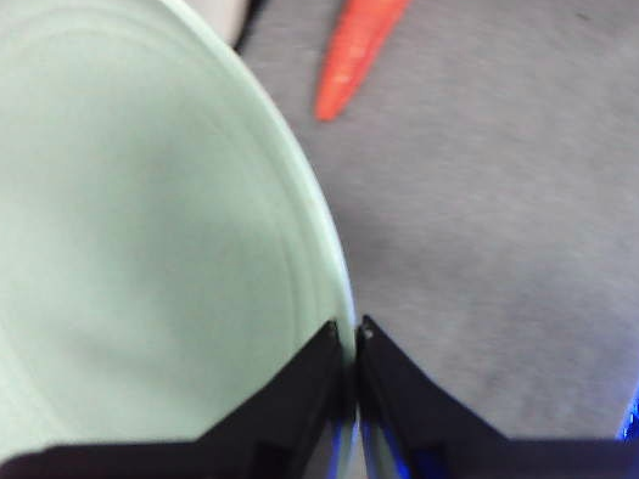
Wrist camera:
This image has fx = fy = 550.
1. how far between point (1, 101) and the green plate located at (111, 224)
Roughly is fine.
The distance is about 47 millimetres.
2. How far from the camera would you say the green plate located at (111, 224) is? Roughly is fine.
Estimated at 169 millimetres.
3. Point (32, 443) or point (476, 181): which one is farther away from the camera?
point (476, 181)
4. Give the depth of point (1, 101) relative to the camera. Roughly is fine.
About 165 millimetres from the camera.
5. Compared with point (196, 325), is point (575, 226) farther from the camera?
Yes
6. Would point (121, 349) be farther from the viewpoint than point (340, 410)?
Yes
